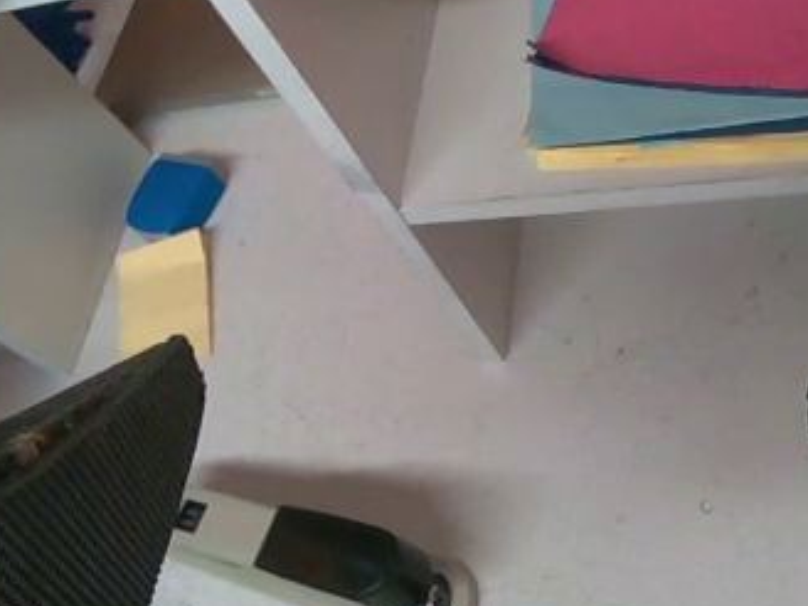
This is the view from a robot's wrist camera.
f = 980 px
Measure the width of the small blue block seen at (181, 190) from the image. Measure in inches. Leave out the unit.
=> 1.7
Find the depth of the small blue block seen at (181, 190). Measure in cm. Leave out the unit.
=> 54.2
